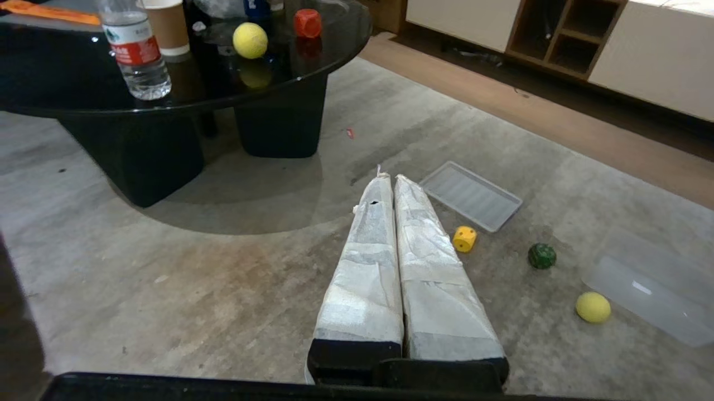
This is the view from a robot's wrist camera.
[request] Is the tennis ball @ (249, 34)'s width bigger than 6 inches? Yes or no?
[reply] no
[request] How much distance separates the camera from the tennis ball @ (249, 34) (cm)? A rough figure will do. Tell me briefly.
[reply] In camera coordinates, the tennis ball @ (249, 34) has a depth of 68 centimeters.
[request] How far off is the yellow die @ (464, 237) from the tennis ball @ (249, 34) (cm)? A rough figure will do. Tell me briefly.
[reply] As the crow flies, the tennis ball @ (249, 34) to the yellow die @ (464, 237) is 67 centimeters.
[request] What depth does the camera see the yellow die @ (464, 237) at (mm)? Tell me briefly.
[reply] The yellow die @ (464, 237) is at a depth of 913 millimeters.
